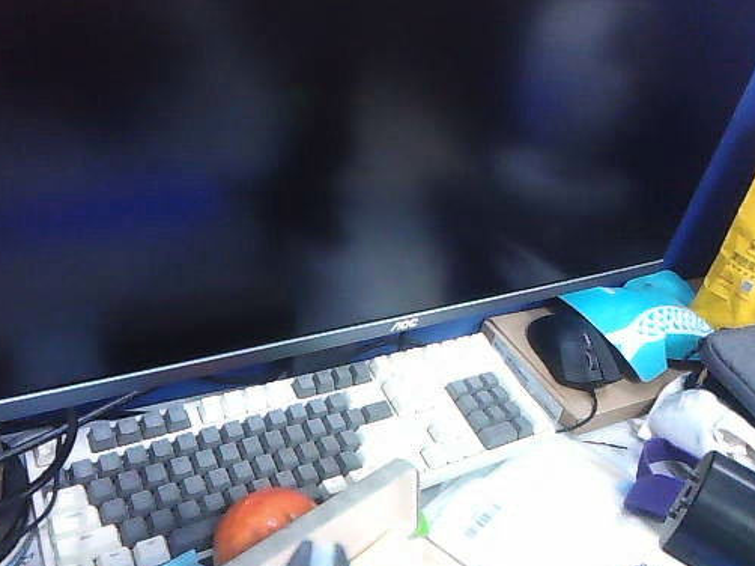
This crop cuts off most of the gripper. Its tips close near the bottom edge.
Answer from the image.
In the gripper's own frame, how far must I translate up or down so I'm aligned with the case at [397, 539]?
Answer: Down: 308 mm.
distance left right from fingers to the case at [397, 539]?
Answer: Right: 14 mm.
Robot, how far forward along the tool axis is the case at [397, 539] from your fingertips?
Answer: 261 mm.
